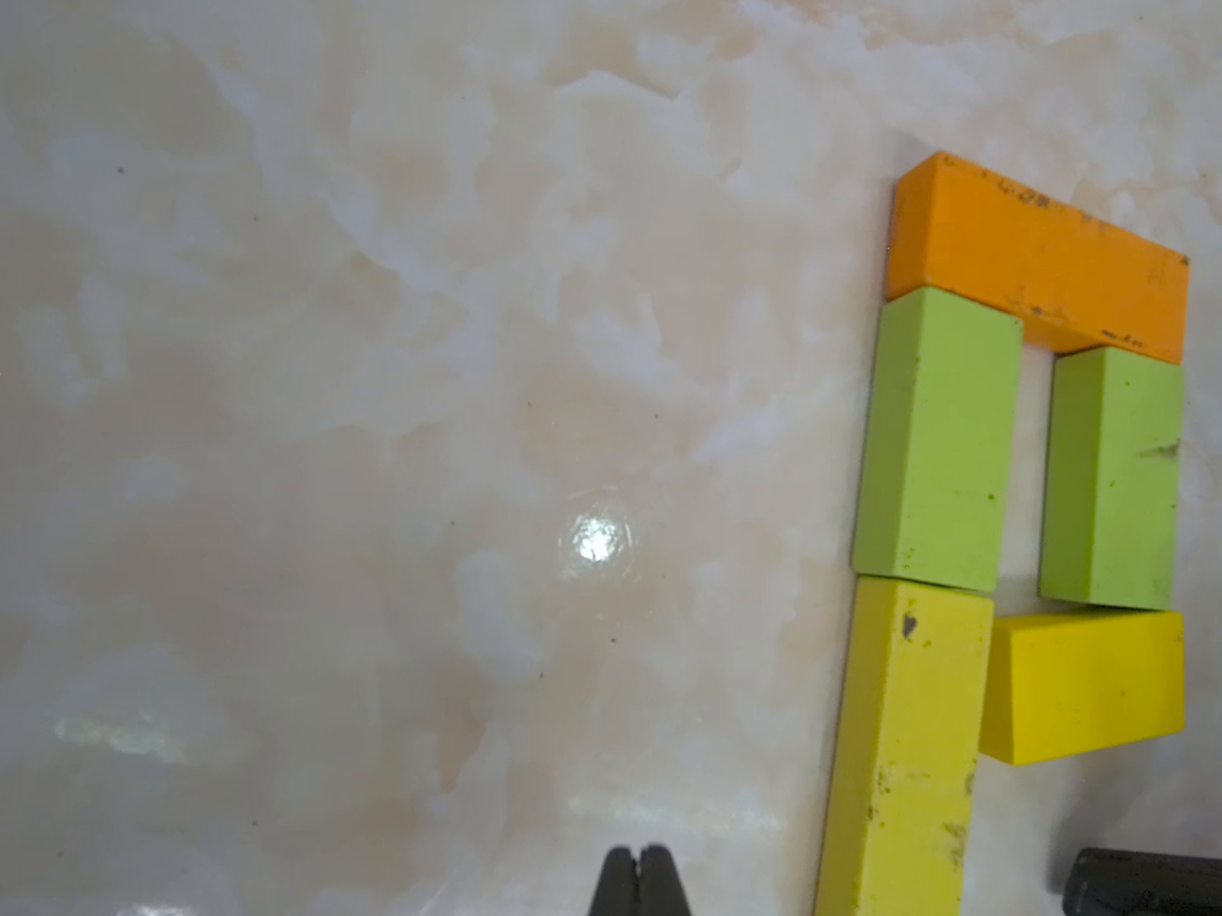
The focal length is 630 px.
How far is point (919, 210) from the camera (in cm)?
14.2
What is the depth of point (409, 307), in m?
0.116
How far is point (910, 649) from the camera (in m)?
0.136
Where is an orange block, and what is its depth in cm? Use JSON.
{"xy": [989, 242], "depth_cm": 14.3}
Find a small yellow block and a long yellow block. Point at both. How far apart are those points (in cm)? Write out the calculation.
Small yellow block: pixel (1089, 670), depth ≈ 15.3 cm
Long yellow block: pixel (914, 678), depth ≈ 13.6 cm
Difference across the image ≈ 5.0 cm
Depth difference = 15.3 - 13.6 = 1.7 cm
Straight-line distance = √(difference across the image² + depth difference²) = √(5.0² + 1.7²) = 5.3 cm
